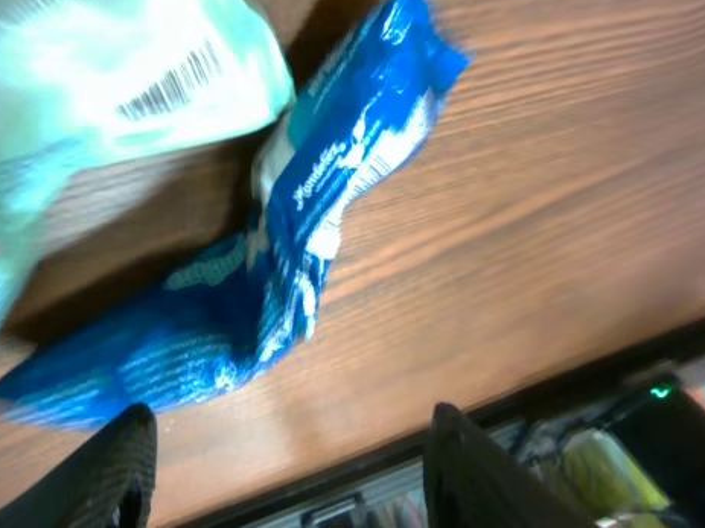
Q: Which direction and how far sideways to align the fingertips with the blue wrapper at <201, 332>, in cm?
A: About 2.4 centimeters left, I think.
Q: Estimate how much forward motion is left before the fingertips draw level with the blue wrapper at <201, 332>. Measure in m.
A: It's 0.050 meters.
